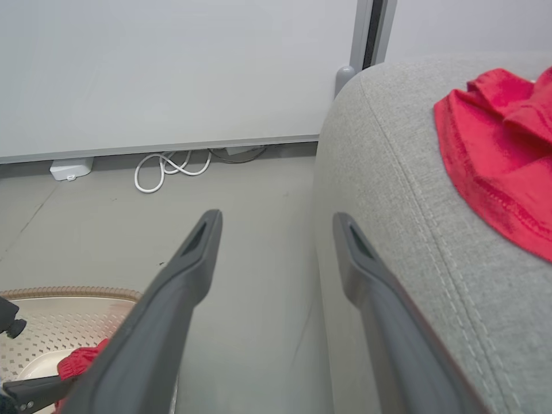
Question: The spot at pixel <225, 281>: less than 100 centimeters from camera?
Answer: yes

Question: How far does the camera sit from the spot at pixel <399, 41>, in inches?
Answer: Around 21.5 inches.

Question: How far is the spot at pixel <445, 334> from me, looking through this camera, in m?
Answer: Approximately 0.127 meters.

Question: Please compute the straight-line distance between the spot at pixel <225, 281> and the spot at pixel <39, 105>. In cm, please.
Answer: About 56.4 centimeters apart.

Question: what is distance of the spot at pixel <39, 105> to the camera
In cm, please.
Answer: Estimated at 60.3 centimeters.

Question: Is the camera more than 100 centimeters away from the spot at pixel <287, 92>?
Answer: no

